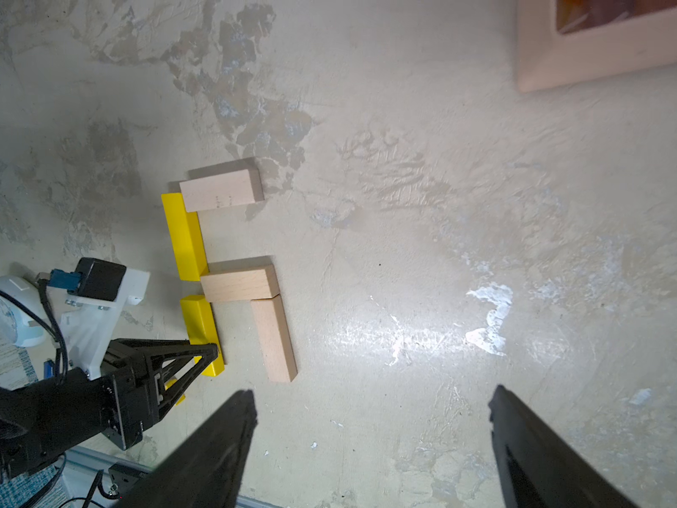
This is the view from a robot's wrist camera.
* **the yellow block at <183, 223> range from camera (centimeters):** 30.0
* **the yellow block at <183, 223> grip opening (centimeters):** 3.2
